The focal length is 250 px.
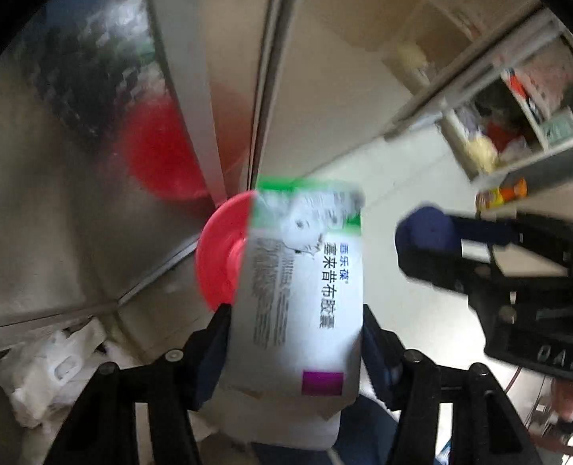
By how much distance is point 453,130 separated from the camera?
2.293ft

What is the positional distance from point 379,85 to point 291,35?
0.223 meters

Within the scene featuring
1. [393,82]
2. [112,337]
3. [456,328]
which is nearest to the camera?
[393,82]

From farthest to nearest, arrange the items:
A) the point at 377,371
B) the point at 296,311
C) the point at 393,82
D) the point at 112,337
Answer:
the point at 112,337, the point at 393,82, the point at 296,311, the point at 377,371

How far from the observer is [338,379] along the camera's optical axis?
8.3 centimetres

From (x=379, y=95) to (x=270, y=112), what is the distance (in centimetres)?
22.8

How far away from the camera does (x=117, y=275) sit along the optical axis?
12.82 inches

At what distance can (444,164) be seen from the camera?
723mm

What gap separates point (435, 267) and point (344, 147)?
0.550 metres

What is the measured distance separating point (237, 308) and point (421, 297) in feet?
2.262

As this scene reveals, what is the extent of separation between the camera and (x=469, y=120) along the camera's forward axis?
0.633m

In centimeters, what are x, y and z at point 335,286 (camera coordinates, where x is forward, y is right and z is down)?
(9.7, 2.0, 2.2)

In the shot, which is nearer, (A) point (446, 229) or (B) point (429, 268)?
(B) point (429, 268)

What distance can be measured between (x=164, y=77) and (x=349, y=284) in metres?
0.134

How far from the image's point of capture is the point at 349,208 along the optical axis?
4.22 inches

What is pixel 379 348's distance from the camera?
0.074 m

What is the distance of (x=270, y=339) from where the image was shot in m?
0.091

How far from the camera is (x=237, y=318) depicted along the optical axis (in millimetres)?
95

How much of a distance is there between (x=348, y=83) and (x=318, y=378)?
0.923 ft

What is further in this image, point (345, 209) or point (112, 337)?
point (112, 337)

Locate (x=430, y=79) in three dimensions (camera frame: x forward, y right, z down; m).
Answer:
(0.338, 0.271, -0.300)

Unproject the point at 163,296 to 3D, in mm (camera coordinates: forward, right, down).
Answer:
(499, -286, 144)

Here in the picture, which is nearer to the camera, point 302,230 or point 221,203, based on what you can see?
point 302,230
